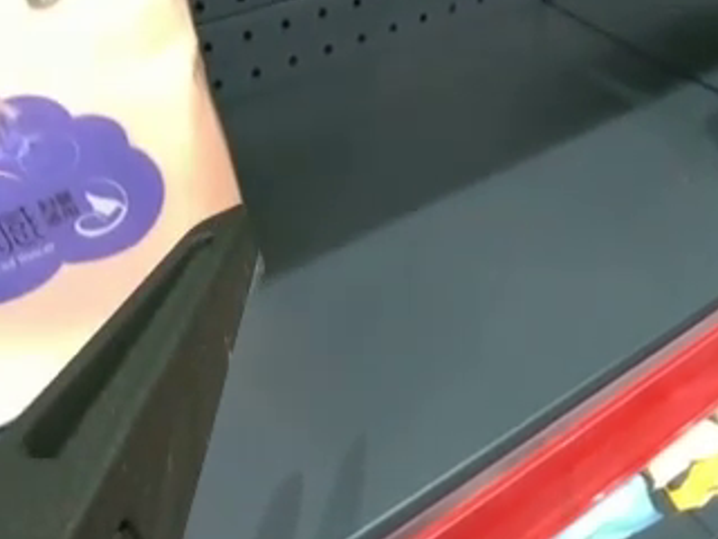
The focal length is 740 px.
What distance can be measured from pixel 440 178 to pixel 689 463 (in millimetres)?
456

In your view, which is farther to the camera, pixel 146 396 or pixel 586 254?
pixel 586 254

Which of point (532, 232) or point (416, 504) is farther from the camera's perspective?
point (532, 232)

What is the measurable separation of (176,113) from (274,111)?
0.640ft

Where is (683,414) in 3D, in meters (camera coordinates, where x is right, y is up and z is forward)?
(0.147, -0.066, 0.319)

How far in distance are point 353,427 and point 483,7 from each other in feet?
1.23

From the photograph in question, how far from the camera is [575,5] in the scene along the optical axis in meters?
0.55

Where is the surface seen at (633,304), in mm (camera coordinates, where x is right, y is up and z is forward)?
(124, -16, 322)

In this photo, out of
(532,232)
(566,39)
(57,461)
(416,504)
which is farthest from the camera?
(566,39)

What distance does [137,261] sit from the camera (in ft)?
1.02

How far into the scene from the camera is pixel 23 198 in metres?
0.27

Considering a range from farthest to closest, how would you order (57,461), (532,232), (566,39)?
(566,39), (532,232), (57,461)

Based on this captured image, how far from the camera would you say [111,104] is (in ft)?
0.90

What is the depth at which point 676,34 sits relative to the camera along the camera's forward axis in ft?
1.65

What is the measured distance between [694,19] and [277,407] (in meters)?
0.42

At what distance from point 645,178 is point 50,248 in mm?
285

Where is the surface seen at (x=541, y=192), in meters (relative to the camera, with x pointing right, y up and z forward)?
(0.098, 0.042, 0.391)

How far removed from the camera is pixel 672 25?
51.1 cm

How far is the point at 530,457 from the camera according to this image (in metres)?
0.28

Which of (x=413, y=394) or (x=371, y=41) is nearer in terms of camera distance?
(x=413, y=394)

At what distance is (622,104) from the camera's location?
1.454 ft

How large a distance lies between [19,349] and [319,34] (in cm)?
29.0

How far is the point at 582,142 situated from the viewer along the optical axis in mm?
420
